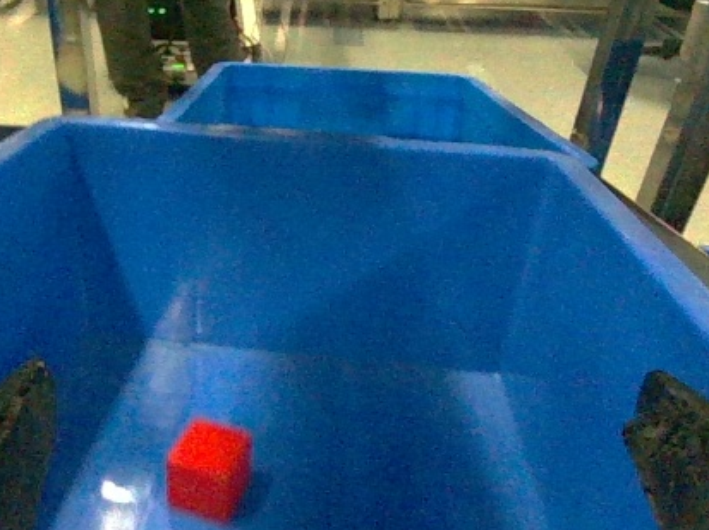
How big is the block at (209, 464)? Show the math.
Actual size ≈ 4.9 cm
Endpoints: (197, 515), (220, 425)
Size in pixels = √((220 − 197)² + (515 − 425)²) = 93 px
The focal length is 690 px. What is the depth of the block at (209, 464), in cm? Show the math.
Distance = focal length × actual size ÷ size in pixels = 690 × 4.9 ÷ 93 = 36.4 cm
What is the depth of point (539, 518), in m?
0.39
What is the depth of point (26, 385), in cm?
8.9
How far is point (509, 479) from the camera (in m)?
0.41
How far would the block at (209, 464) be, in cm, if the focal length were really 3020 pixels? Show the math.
Distance = focal length × actual size ÷ size in pixels = 3020 × 4.9 ÷ 93 = 159.1 cm
